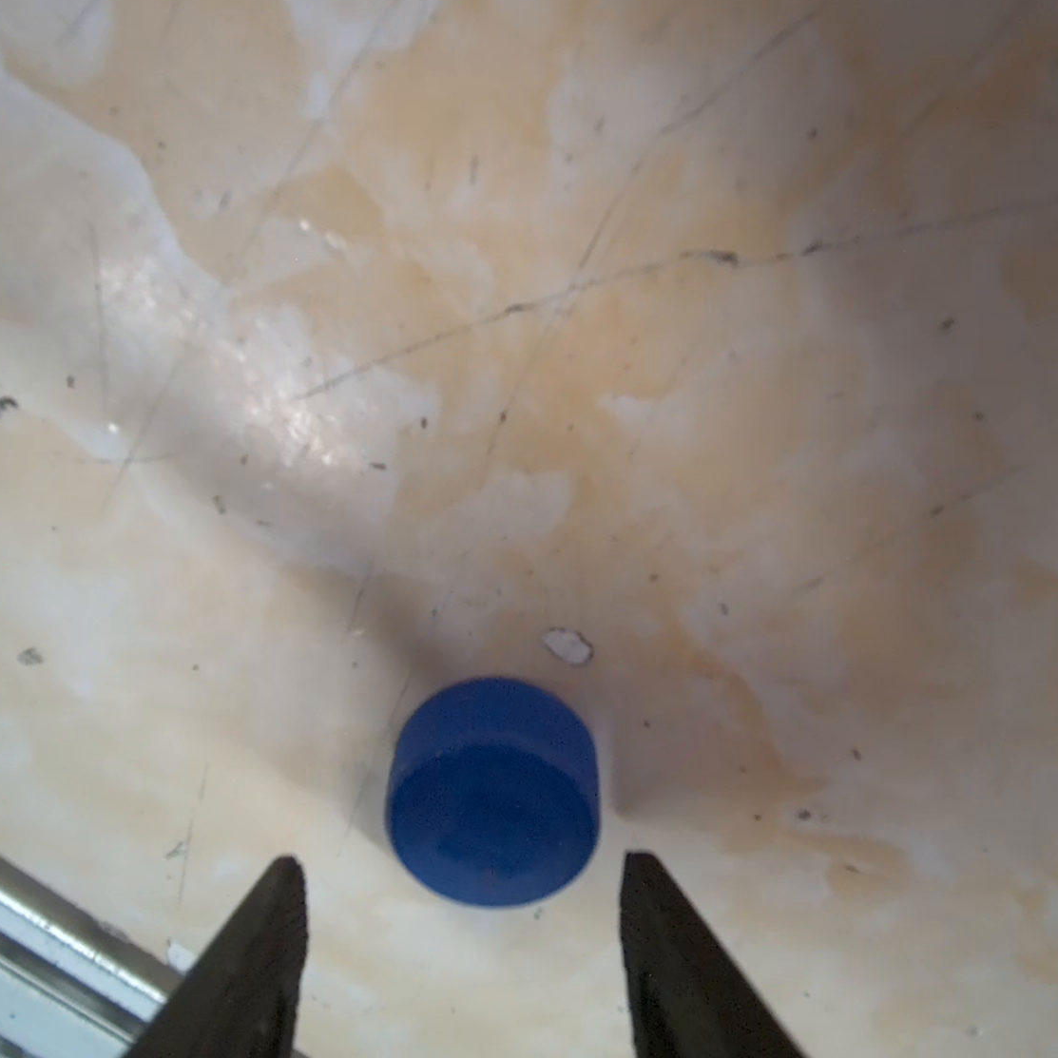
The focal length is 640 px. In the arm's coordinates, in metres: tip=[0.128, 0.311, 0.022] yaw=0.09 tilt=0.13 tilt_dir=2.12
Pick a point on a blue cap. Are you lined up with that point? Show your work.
Blue cap: pixel (496, 795)
Spot straight below the gripper: (468, 903)
Error right in the picture ≈ 0.004 m
Error up in the picture ≈ 0.019 m
Picture right, in the arm's axes = (cos(yaw), sin(yaw)) = (cos(0.09), sin(0.09)) = (0.996, 0.090)
Picture up, in the arm's axes = (-sin(yaw), cos(yaw)) = (-0.090, 0.996)
Move = error right × picture right + error up × picture up = 0.004 × (0.996, 0.090) + 0.019 × (-0.090, 0.996) = (0.002, 0.019) m
New position = tip + move = (0.128, 0.311) + (0.002, 0.019) = (0.130, 0.330) m
Length of the move = √(0.002² + 0.019²) = 0.019 m
Lined up (within 0.02 m)? 0.019 < 0.02, so yes
